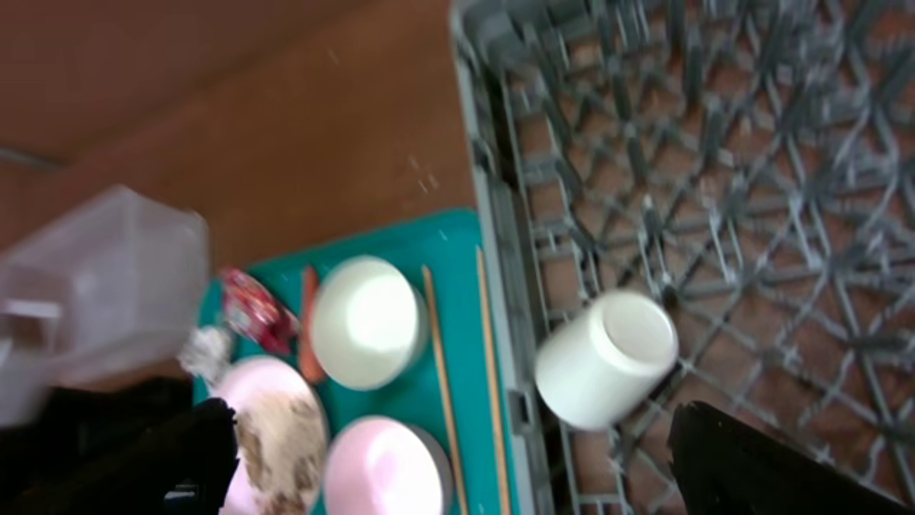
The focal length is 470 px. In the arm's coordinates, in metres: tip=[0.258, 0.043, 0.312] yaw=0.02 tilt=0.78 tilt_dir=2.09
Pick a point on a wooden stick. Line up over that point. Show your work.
Wooden stick: pixel (426, 273)
Where the gripper would land: (604, 387)
Gap right in the image ≈ -0.174 m
Gap up in the image ≈ 0.102 m
Image right, in the arm's axes = (cos(yaw), sin(yaw)) = (cos(0.02), sin(0.02)) = (1.000, 0.020)
Image up, in the arm's axes = (-sin(yaw), cos(yaw)) = (-0.020, 1.000)
Move = gap right · image right + gap up · image up = -0.174 · (1.000, 0.020) + 0.102 · (-0.020, 1.000) = (-0.176, 0.099) m
New position = tip + move = (0.258, 0.043) + (-0.176, 0.099) = (0.082, 0.142) m
Distance to move = √((-0.176)² + 0.099²) = 0.202 m
Already lined up (within 0.02 m)? 0.202 ≥ 0.02, so no
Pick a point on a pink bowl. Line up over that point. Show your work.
Pink bowl: pixel (389, 469)
Where the gripper would land: (604, 387)
Gap right in the image ≈ -0.210 m
Gap up in the image ≈ -0.082 m
Image right, in the arm's axes = (cos(yaw), sin(yaw)) = (cos(0.02), sin(0.02)) = (1.000, 0.020)
Image up, in the arm's axes = (-sin(yaw), cos(yaw)) = (-0.020, 1.000)
Move = gap right · image right + gap up · image up = -0.210 · (1.000, 0.020) + (-0.082) · (-0.020, 1.000) = (-0.208, -0.086) m
New position = tip + move = (0.258, 0.043) + (-0.208, -0.086) = (0.050, -0.043) m
Distance to move = √((-0.208)² + (-0.086)²) = 0.225 m
Already lined up (within 0.02 m)? 0.225 ≥ 0.02, so no
